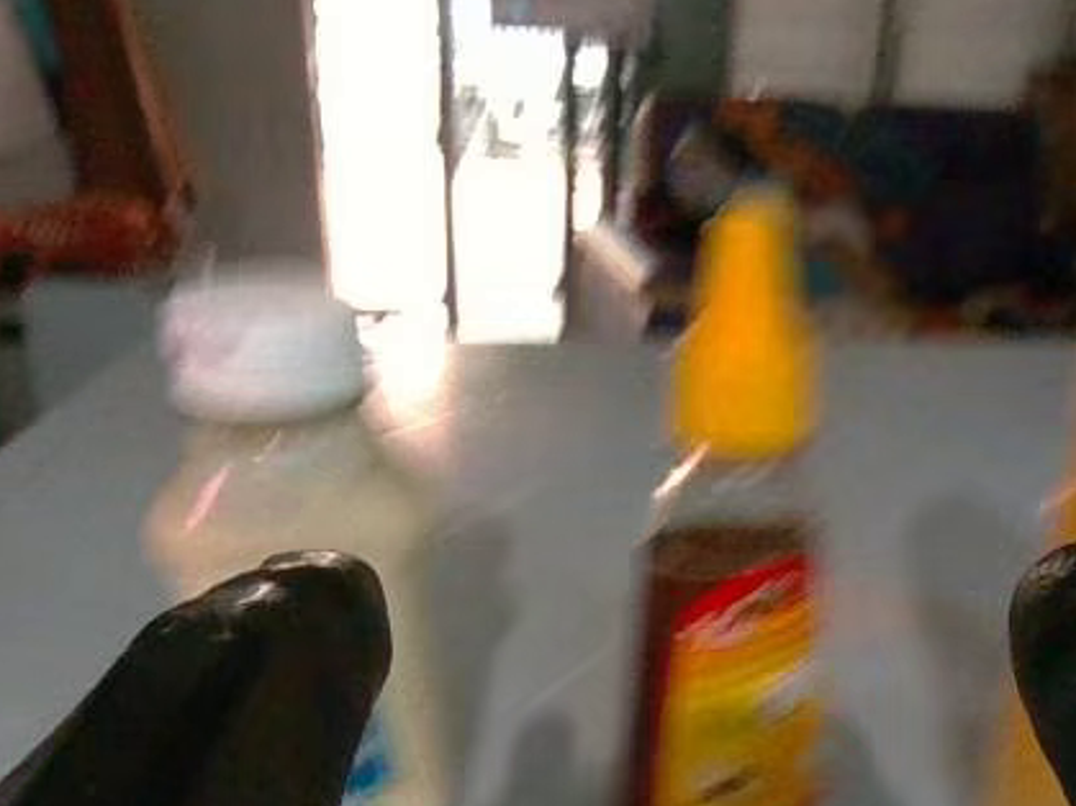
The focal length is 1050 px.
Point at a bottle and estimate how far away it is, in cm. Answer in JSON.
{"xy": [722, 730], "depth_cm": 24.6}
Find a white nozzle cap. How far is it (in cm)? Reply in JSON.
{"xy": [255, 345], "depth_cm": 20.0}
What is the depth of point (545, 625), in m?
0.38
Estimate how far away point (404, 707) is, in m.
0.24
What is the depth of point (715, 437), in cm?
22.5
